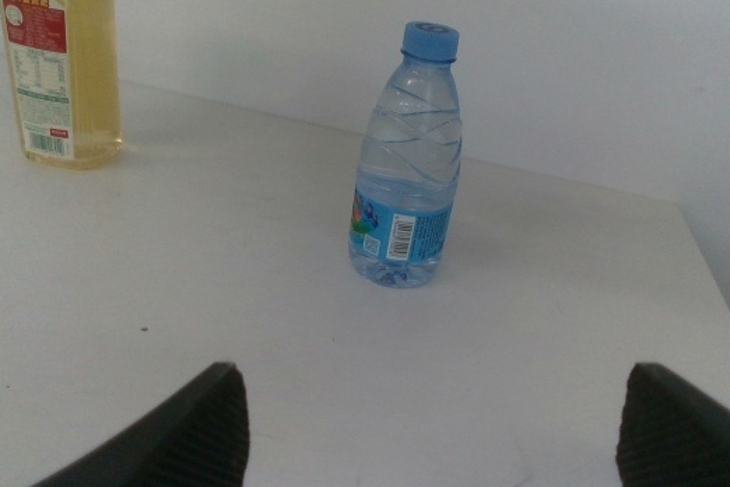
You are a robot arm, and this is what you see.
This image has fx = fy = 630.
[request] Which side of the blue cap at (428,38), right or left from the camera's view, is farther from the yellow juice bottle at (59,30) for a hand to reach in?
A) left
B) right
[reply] B) right
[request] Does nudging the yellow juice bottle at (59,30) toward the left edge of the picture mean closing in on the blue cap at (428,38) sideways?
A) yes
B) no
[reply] B) no
